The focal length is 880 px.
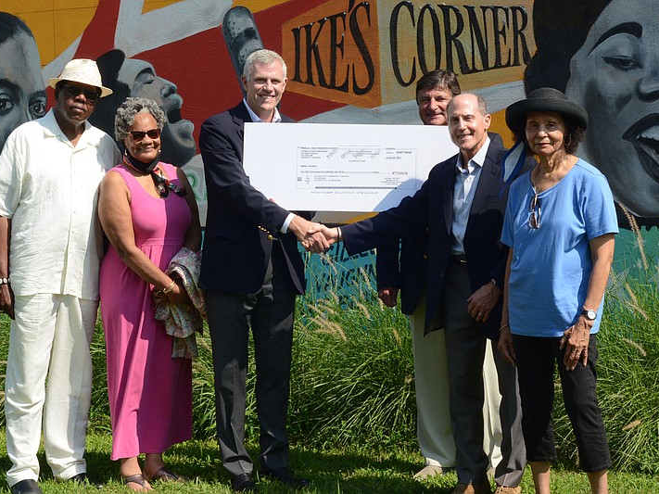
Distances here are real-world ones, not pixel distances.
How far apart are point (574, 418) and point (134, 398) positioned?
263 cm

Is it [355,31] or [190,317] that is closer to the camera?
[190,317]

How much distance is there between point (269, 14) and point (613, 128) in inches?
141

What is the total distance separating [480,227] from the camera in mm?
4893

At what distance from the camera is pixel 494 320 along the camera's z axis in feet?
16.0

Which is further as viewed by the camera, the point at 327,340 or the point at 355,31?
the point at 355,31

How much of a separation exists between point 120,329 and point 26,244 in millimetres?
758

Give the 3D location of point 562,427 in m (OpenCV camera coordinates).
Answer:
(1.56, 1.21, 5.88)

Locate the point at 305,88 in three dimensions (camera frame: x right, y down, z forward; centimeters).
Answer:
(-24, -160, 887)

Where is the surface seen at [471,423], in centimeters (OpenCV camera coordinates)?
(82, 102, 506)

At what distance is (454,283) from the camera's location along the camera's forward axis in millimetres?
5049

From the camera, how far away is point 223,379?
5.33m

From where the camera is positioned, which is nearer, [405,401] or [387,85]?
[405,401]

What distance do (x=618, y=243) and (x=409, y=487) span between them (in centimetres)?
408

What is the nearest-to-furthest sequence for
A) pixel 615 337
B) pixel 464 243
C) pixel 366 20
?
pixel 464 243 < pixel 615 337 < pixel 366 20

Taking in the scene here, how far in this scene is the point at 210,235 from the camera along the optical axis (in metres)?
5.36

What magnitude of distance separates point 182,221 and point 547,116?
2.34 meters

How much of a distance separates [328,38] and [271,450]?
4.75 metres

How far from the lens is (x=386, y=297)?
569cm

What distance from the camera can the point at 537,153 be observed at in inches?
174

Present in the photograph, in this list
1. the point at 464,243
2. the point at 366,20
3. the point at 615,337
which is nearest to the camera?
the point at 464,243

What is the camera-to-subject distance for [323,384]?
21.2ft

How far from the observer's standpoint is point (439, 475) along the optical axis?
5.61 meters
